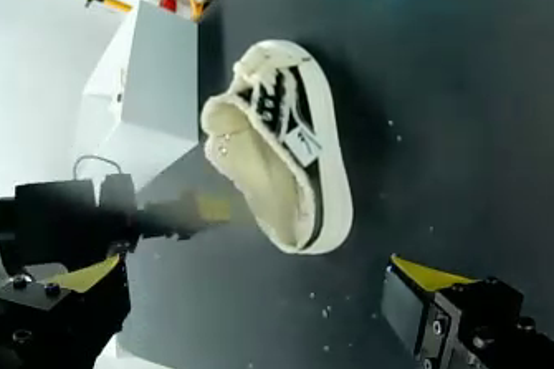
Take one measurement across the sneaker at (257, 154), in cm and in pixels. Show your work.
Physical size: about 12.6 cm
Endpoints: (212, 163), (335, 139)
Size in pixels = sqrt((335 - 212)^2 + (163 - 139)^2) = 125 px
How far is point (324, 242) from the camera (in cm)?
31.4
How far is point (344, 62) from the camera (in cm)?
37.0
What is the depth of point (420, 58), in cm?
29.6
